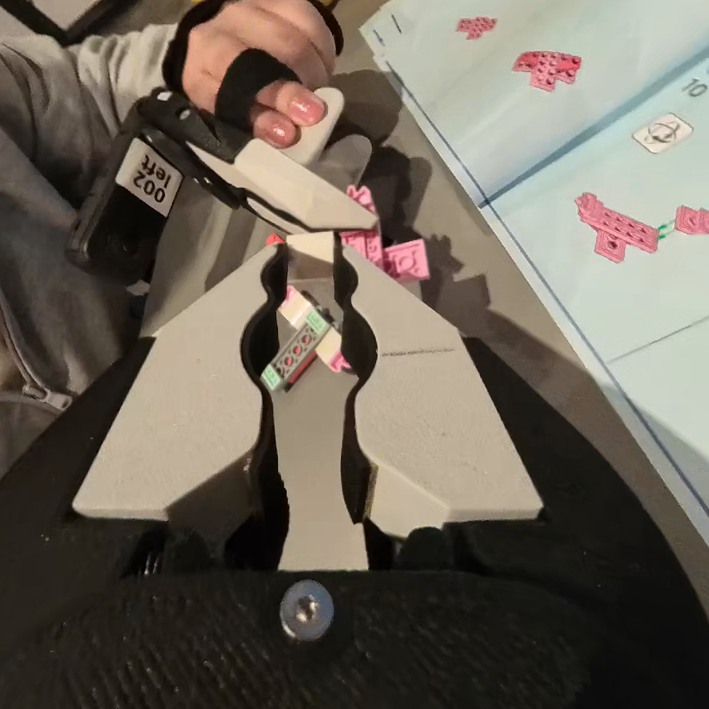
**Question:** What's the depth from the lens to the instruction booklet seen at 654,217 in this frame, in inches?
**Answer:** around 7.5in

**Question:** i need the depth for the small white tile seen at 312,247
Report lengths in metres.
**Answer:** around 0.149m

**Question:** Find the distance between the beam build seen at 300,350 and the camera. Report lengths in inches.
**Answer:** around 10.0in

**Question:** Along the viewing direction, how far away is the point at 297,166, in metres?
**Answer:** around 0.174m

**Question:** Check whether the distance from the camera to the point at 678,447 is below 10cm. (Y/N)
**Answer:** N

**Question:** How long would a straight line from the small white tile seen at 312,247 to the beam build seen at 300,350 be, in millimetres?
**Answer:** around 112mm

